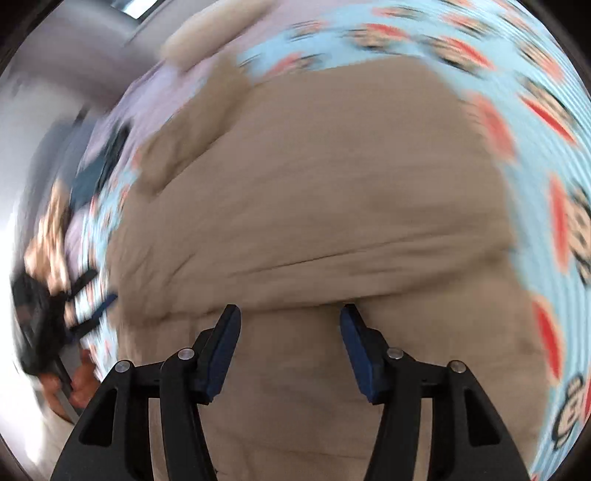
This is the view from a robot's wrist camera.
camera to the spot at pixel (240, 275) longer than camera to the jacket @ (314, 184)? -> yes
